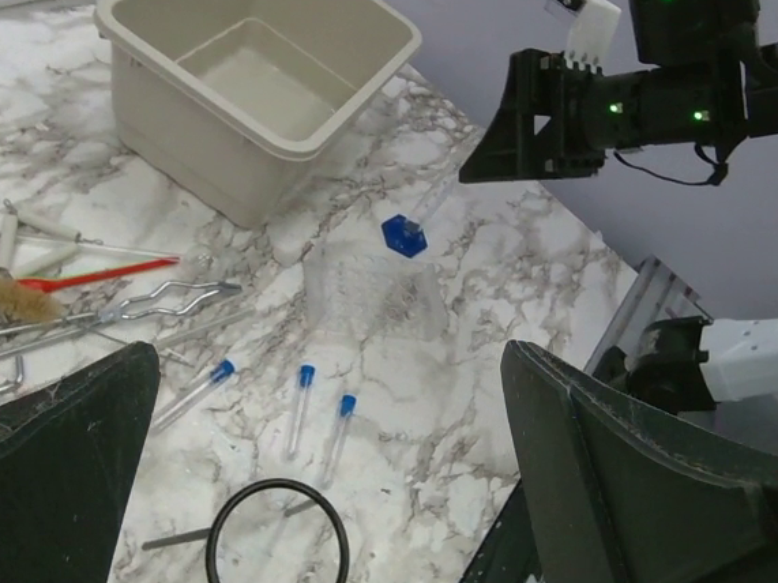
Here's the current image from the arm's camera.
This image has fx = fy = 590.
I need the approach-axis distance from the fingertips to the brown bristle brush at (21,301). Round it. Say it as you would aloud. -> Eight inches.
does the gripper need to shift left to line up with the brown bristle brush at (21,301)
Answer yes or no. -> Yes.
